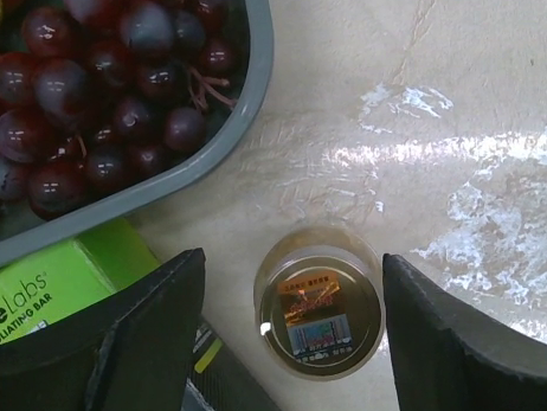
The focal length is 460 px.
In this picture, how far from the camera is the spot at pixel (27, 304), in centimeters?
19.5 centimeters.

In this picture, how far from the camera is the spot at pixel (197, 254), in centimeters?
14.1 centimeters.

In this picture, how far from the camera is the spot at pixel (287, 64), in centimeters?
23.3 centimeters.

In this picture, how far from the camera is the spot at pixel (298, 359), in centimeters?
14.3 centimeters.

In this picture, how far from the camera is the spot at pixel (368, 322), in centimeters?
13.9 centimeters.

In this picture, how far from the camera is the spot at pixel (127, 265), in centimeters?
20.8 centimeters.

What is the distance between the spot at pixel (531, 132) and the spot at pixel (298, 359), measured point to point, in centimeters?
16.6 centimeters.

